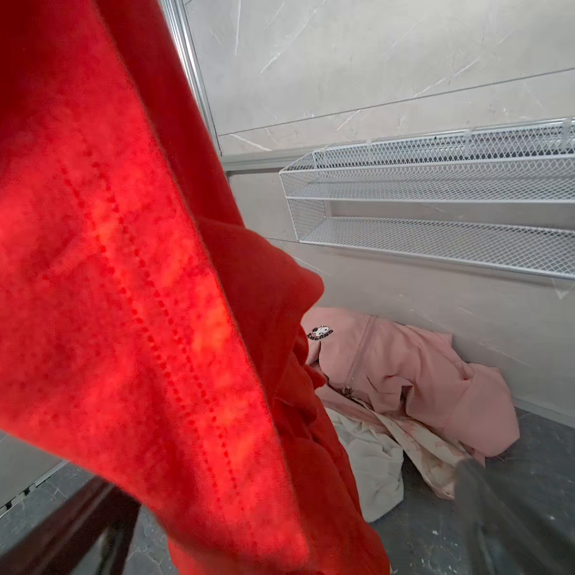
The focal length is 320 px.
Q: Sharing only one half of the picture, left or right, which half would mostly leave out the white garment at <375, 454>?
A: Left
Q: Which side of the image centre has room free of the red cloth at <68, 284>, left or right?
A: Right
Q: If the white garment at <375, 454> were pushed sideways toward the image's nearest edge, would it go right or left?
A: Right
